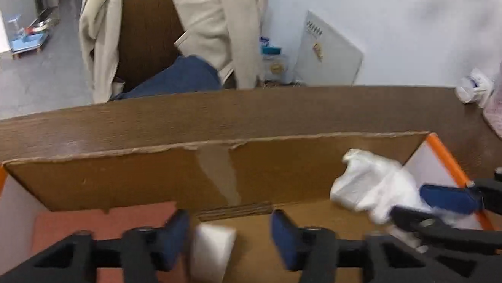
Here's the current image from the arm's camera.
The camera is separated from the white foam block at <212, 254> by 15.5 cm.
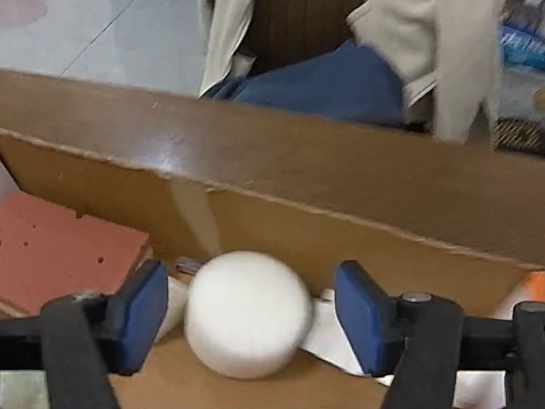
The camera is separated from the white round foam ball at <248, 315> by 24.2 cm.
